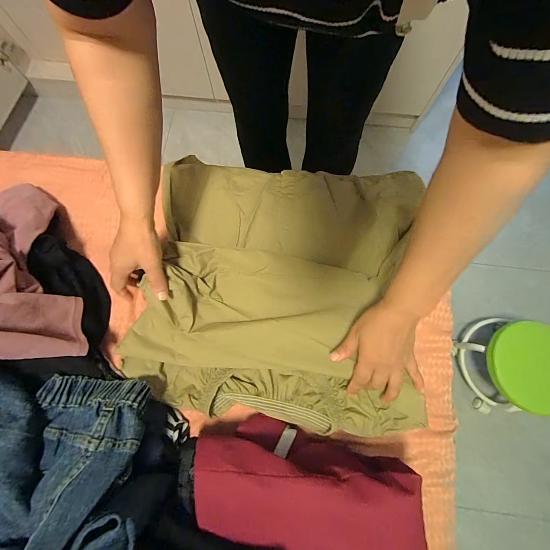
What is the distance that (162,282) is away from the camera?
39.0cm

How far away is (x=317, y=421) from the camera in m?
0.418

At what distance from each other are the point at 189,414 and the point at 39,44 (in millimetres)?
1597

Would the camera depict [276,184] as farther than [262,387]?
Yes

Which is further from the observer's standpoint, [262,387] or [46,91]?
[46,91]

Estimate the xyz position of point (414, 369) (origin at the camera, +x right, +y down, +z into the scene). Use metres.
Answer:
(0.195, 0.132, 0.376)

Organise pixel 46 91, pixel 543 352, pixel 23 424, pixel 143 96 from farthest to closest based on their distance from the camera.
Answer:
pixel 46 91 > pixel 543 352 > pixel 23 424 > pixel 143 96

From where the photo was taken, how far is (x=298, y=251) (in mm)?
482

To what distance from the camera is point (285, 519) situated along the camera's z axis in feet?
1.004

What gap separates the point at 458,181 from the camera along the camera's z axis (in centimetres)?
27.6

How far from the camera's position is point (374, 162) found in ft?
4.092

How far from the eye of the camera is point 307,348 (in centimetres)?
42.3

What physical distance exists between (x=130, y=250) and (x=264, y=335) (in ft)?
0.765

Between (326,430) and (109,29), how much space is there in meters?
0.556

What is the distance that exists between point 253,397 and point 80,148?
4.625ft

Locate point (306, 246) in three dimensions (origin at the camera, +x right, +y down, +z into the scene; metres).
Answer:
(0.057, -0.052, 0.484)

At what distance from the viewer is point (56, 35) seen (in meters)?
1.128

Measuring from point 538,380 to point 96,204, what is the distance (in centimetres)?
114.4

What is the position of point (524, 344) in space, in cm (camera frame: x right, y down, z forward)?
(71.7, 19.9, 77.4)

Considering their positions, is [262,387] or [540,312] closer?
[262,387]

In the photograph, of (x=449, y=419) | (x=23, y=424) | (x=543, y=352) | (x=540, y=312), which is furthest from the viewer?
(x=540, y=312)

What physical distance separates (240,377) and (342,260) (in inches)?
10.23

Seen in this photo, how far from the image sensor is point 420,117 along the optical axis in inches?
44.49
